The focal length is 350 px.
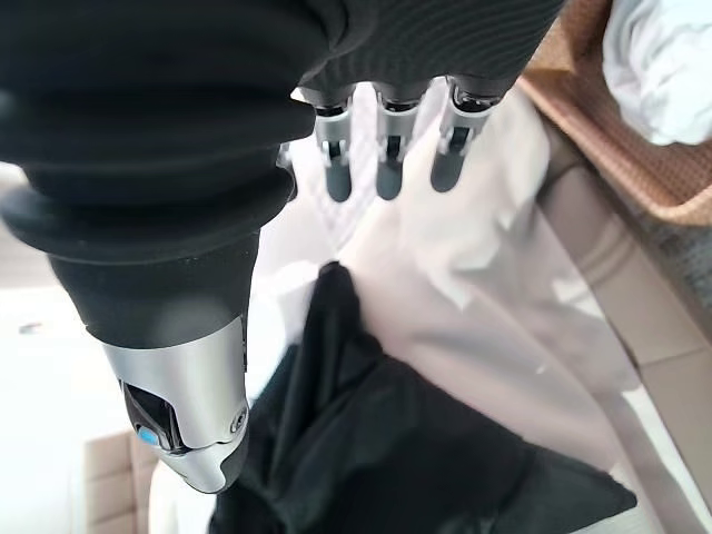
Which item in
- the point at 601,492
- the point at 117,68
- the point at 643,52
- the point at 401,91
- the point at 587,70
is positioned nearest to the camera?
the point at 117,68

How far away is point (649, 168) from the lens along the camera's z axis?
39.5 centimetres

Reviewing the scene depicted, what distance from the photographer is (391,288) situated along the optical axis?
41.9 cm

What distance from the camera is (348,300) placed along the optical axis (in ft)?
1.16

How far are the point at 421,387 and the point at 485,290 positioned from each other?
142 mm

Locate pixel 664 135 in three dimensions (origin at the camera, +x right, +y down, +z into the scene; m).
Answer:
(0.339, -0.153, 0.367)

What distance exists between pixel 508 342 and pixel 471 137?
0.28 meters

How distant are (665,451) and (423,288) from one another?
0.27m

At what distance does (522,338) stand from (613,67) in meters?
0.33

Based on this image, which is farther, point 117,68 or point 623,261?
point 623,261

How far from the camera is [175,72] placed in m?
0.04

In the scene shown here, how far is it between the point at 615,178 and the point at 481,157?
140 millimetres

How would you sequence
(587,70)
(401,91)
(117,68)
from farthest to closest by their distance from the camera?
(587,70) → (401,91) → (117,68)

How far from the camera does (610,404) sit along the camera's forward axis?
348 mm

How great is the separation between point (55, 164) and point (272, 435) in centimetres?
31.5

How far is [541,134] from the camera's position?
0.43m

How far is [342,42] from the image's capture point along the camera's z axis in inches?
2.76

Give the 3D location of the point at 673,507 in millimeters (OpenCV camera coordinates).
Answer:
(299, 205, 308)

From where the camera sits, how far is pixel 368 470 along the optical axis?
0.994 feet

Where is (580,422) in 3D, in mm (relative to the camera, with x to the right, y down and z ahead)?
(227, 135, 334)

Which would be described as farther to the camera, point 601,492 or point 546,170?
point 546,170

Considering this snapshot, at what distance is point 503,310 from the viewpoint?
1.242ft

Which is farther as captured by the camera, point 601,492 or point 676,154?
point 676,154
